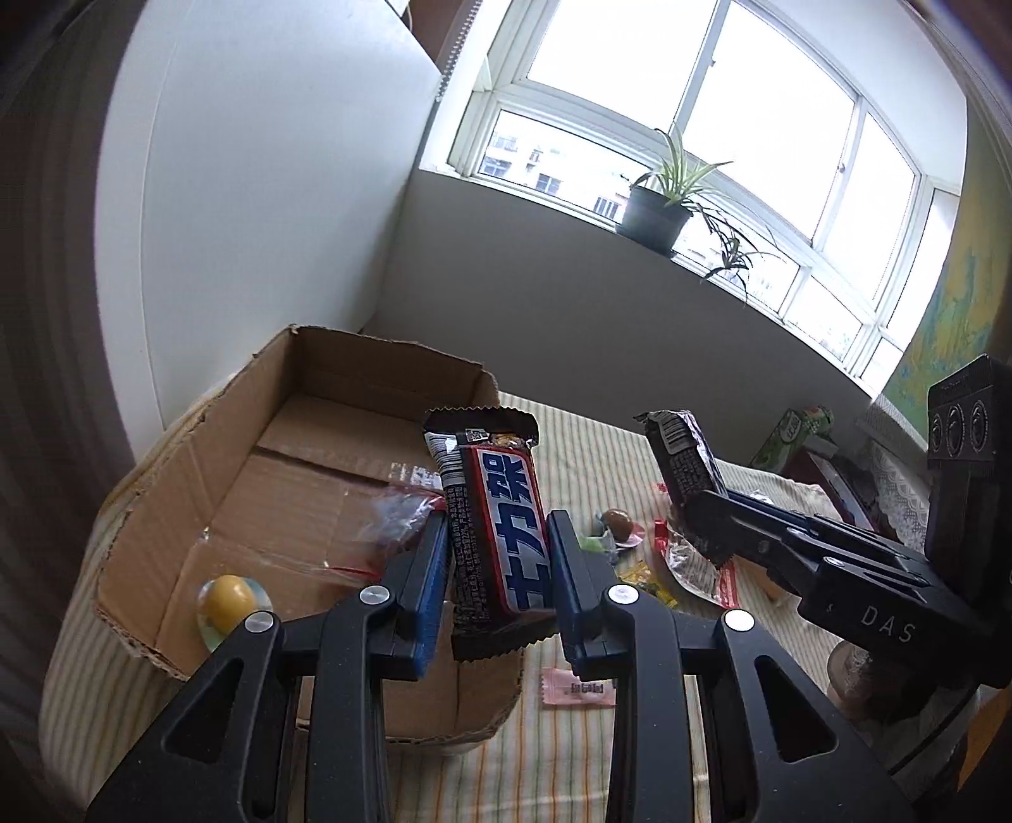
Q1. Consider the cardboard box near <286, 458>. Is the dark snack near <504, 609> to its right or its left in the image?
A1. Right

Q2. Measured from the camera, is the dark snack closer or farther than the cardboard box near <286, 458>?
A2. Closer

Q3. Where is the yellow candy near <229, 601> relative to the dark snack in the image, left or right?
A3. Left

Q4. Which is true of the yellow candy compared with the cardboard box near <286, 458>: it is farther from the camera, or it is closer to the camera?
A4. Closer

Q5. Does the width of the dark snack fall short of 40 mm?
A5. Yes

